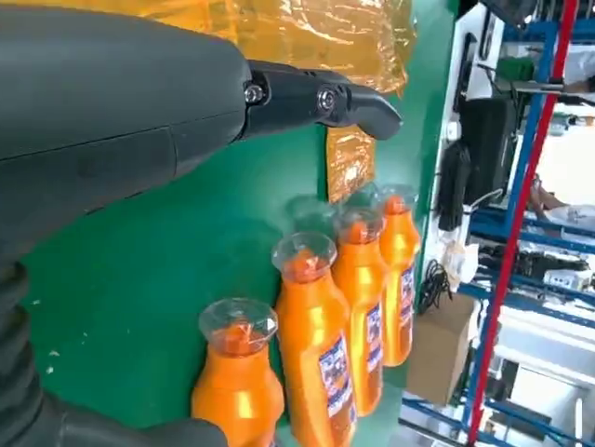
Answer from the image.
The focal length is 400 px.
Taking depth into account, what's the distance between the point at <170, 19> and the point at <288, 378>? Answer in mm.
330
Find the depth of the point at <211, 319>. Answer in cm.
30.1
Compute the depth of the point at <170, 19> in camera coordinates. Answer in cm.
23.1
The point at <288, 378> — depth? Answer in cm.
40.0
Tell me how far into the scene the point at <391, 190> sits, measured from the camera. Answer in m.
0.539
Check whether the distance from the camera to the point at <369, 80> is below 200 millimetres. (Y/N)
N
